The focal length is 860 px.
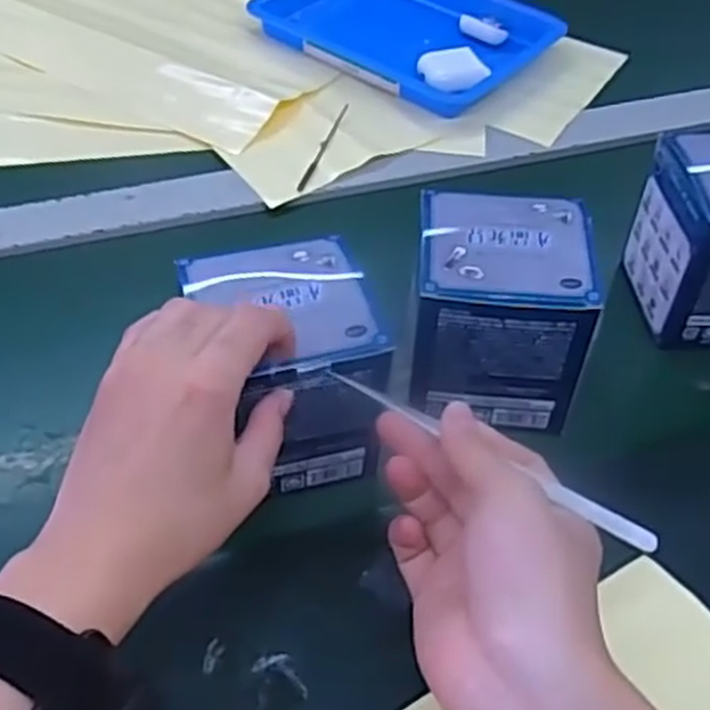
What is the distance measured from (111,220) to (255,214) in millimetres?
95

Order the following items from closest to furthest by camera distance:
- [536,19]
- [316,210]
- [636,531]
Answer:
1. [636,531]
2. [316,210]
3. [536,19]

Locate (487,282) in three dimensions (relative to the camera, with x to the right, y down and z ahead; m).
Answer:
(0.060, -0.033, 0.394)

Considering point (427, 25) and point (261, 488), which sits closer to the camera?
point (261, 488)

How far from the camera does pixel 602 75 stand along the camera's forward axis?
2.271 feet

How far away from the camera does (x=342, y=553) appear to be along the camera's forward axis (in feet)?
1.271

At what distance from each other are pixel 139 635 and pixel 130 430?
0.108m

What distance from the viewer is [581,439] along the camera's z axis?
490mm

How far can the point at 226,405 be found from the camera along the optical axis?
0.298 meters

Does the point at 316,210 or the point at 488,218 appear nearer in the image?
the point at 488,218

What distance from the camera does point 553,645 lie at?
256 mm

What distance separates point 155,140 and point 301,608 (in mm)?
379

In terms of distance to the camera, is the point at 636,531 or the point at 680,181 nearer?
the point at 636,531

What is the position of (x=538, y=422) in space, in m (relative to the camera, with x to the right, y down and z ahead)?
(0.092, 0.034, 0.440)

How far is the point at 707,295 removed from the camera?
0.467 metres

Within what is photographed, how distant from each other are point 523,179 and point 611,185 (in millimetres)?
58

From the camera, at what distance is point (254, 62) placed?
2.200 ft

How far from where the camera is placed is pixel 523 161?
0.613 m

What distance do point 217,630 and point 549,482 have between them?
0.150m

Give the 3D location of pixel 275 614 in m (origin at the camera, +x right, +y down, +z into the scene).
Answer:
(-0.034, 0.110, 0.369)

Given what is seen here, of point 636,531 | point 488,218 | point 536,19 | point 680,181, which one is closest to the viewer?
point 636,531

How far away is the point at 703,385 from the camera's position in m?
0.476

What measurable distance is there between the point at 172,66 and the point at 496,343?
0.398m
